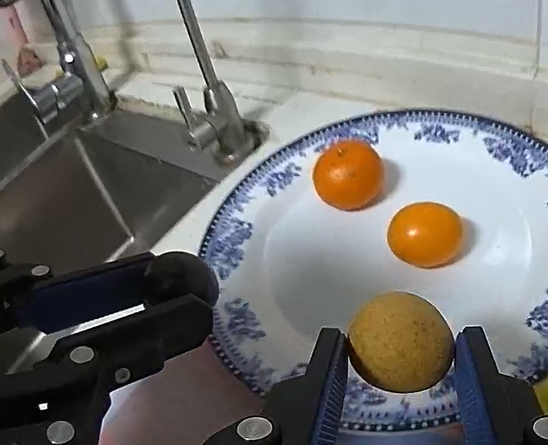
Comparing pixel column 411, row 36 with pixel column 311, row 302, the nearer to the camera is pixel column 311, row 302.
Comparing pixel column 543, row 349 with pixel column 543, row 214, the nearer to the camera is pixel column 543, row 349.
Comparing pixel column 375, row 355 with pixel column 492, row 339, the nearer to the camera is pixel column 375, row 355.
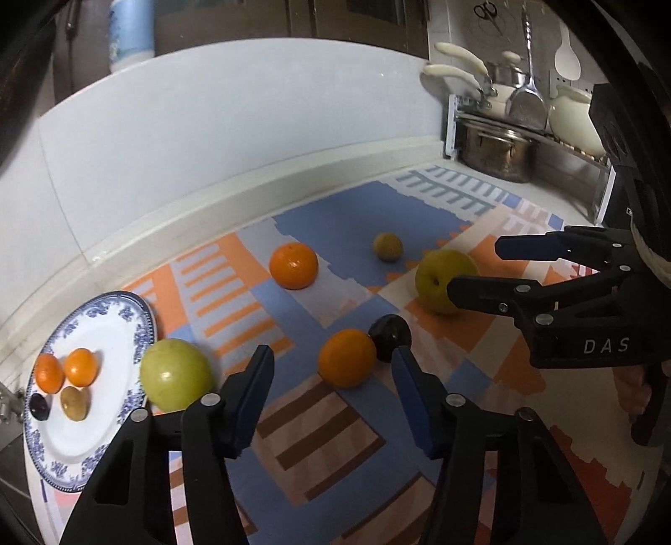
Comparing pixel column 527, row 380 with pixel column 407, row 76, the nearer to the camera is pixel column 527, row 380.
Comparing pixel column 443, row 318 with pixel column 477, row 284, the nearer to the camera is pixel column 477, row 284.
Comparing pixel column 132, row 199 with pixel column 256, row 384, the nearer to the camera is pixel column 256, row 384.
